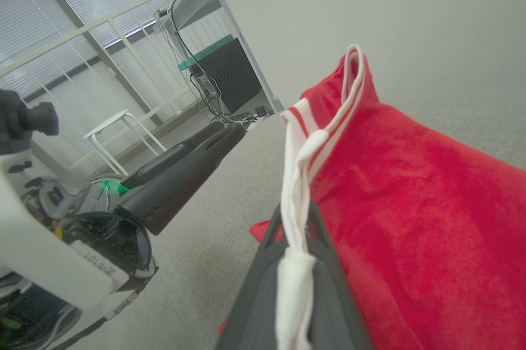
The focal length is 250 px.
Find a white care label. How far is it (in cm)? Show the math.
Position in the image: (92, 256)
Edge pixels: (80, 241), (122, 284)
Span in the image = √((122 - 80)² + (284 - 241)²) = 60 px
Physical span ≈ 2.7 cm
Depth = focal length × physical span / span in the image = 250 × 2.7 / 60 = 11.2 cm
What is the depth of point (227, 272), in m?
0.256
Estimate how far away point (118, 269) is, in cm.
11.8
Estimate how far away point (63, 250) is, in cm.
10.2
